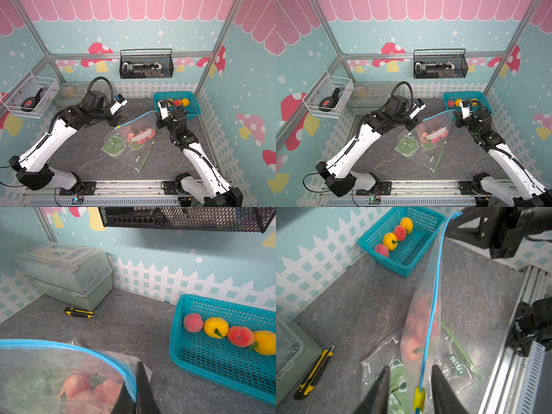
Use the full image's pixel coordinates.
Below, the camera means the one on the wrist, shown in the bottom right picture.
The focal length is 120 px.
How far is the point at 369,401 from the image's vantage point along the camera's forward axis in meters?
0.062

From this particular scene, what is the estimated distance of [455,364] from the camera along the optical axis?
1.310 feet

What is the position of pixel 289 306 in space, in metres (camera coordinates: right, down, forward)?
(-0.502, -0.016, 0.445)

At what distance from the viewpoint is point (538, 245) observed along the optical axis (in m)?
0.496

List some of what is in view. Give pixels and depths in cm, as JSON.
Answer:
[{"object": "yellow slider", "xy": [419, 398], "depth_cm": 9.0}]

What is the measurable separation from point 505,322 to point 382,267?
1.838ft

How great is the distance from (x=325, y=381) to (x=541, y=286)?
911 mm

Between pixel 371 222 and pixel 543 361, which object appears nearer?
pixel 543 361

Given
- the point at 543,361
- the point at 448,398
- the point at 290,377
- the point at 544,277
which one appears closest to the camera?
the point at 448,398

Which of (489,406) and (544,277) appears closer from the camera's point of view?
(489,406)

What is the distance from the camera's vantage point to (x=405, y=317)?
458mm

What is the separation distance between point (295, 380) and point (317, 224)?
490mm

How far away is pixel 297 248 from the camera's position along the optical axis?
1.252 feet

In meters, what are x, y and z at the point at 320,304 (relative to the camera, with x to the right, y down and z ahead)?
(-0.391, -0.022, 0.467)

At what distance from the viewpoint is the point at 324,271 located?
496mm

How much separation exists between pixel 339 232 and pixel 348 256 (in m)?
0.102

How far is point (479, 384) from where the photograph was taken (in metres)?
0.381

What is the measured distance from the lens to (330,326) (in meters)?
0.436
